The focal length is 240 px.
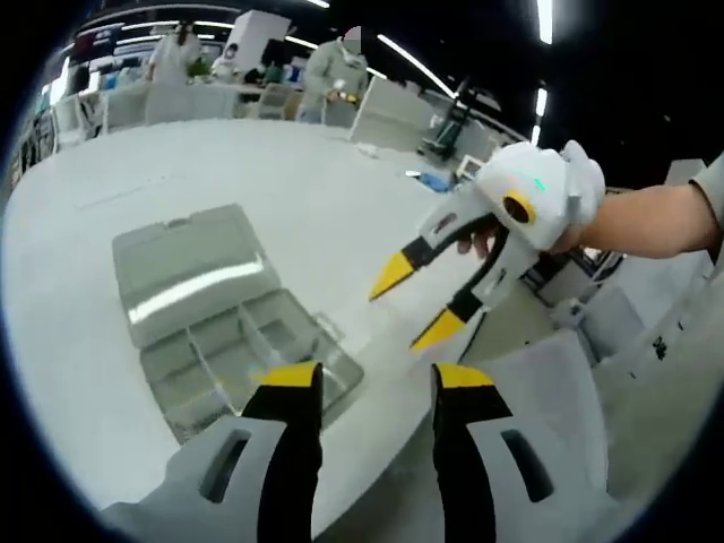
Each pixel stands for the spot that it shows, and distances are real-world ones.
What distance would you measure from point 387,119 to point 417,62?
404.4cm

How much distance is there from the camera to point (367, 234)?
1.505 feet

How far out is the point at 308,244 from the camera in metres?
0.367

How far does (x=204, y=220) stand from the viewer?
21.4cm

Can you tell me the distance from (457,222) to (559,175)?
93 millimetres

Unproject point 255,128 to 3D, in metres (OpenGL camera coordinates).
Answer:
(-0.475, 0.547, -0.788)

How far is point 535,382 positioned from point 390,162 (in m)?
1.048

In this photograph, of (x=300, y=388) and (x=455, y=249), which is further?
(x=455, y=249)

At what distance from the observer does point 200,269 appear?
0.635ft

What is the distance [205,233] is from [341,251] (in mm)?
218

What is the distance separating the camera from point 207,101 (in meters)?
0.686

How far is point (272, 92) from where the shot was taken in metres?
1.957

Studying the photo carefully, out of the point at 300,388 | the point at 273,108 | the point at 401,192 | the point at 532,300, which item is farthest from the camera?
the point at 532,300

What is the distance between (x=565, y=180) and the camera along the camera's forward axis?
0.354 ft

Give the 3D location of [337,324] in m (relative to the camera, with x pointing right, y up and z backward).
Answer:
(-0.040, -0.073, -0.278)

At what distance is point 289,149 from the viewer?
0.687 m

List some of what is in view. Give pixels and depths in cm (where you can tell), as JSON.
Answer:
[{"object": "chair", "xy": [549, 385], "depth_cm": 16.2}, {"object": "clear plastic box", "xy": [255, 345]}, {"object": "white table", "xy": [282, 181], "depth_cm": 49.9}]

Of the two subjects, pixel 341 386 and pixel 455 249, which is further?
pixel 455 249
